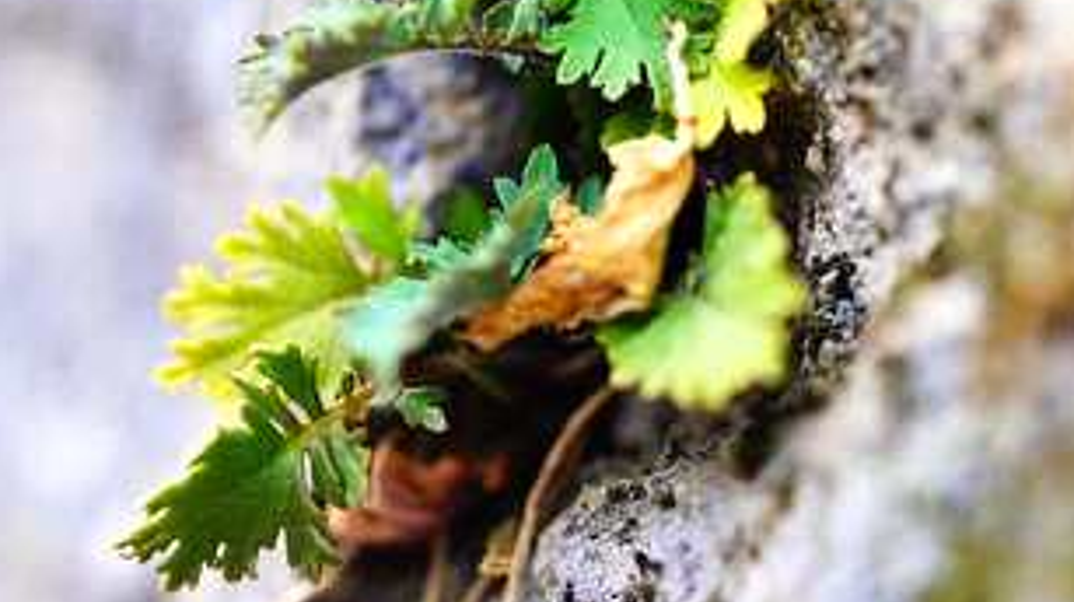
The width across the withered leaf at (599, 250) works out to 13 millimeters.
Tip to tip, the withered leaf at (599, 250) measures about 27 millimeters.
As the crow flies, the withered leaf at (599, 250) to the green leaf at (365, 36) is 31 millimeters.
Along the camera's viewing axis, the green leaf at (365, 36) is 296 millimeters out.
